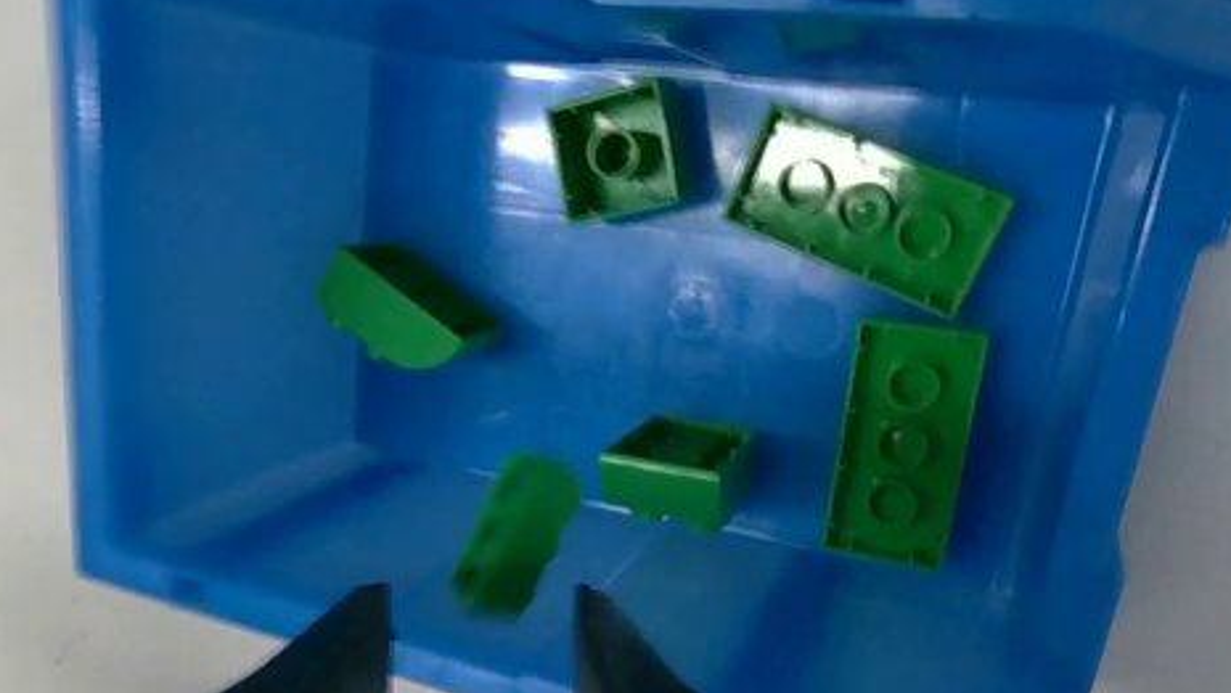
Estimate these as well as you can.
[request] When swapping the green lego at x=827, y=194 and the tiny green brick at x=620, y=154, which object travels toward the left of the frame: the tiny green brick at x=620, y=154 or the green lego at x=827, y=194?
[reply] The green lego.
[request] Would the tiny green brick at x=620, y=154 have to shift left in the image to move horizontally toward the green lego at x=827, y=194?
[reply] No.
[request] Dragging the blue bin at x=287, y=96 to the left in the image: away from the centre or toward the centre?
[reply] Away from the centre.
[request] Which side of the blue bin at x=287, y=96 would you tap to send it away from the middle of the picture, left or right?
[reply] Right.
